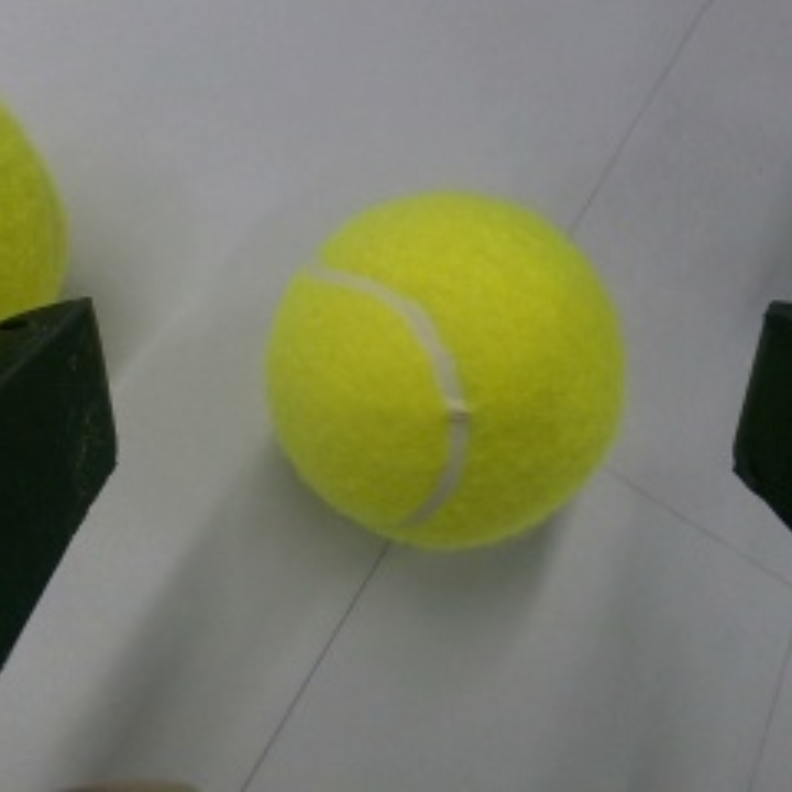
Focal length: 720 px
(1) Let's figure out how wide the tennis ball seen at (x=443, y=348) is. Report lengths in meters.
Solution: 0.062 m
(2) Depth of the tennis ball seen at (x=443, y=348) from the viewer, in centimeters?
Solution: 10.8 cm
